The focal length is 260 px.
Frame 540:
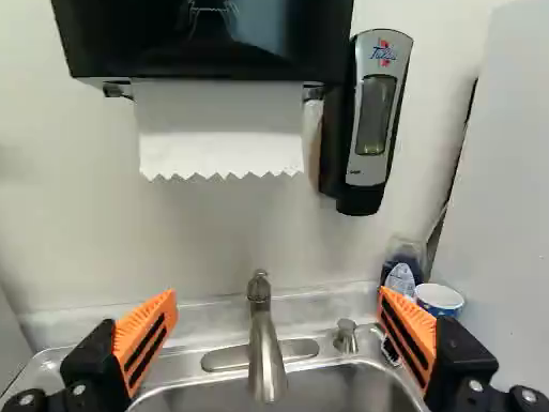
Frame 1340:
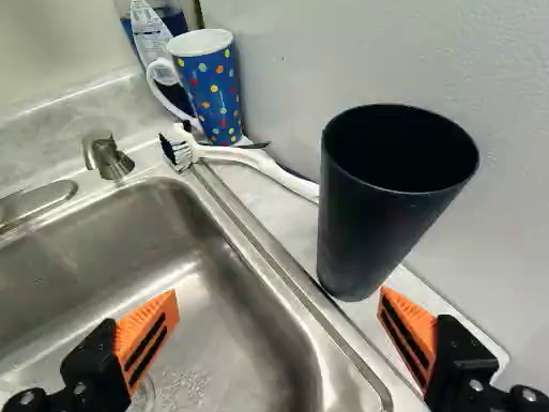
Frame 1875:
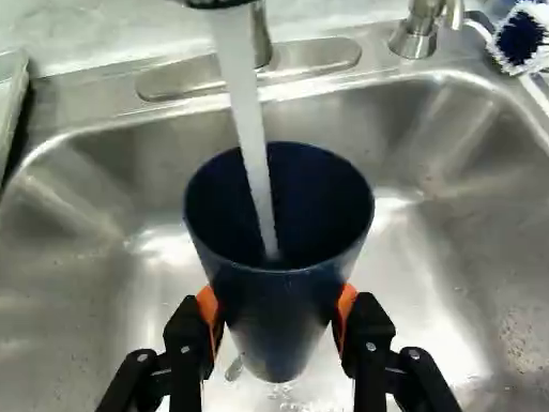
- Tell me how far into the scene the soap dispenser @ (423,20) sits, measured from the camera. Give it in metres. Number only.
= 0.292
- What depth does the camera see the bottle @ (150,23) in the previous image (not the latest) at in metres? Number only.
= 0.373
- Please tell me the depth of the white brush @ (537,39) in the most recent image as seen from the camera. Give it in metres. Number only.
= 0.253
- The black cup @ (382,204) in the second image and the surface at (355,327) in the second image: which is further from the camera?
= surface at (355,327) in the second image
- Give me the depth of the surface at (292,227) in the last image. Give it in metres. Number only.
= 0.166
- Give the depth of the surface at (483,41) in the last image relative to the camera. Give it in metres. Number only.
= 0.324
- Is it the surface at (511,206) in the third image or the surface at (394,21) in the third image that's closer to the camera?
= surface at (511,206) in the third image
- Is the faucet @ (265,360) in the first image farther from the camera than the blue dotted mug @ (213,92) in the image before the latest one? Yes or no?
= no
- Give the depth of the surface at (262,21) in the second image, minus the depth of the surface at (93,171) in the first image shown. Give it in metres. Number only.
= -0.172
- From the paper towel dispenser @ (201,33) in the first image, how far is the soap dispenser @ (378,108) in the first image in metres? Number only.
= 0.300
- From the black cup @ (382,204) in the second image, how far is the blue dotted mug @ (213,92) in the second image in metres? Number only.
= 0.317
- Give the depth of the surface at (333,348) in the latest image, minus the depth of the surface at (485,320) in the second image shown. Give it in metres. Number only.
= 0.127
